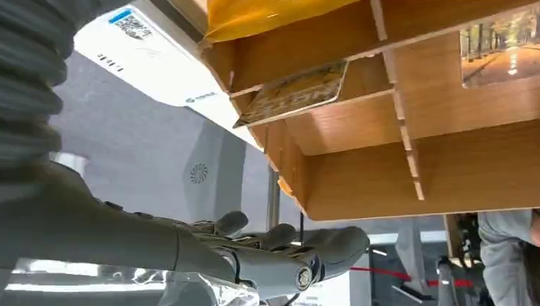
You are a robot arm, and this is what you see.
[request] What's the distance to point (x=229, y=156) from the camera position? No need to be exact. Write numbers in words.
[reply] One hundred forty centimetres.
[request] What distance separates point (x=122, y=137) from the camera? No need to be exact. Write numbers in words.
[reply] Two hundred thirty-two centimetres.
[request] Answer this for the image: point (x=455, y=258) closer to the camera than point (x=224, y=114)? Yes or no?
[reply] No.
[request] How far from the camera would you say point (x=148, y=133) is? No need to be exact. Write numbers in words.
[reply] Two hundred twenty-five centimetres.
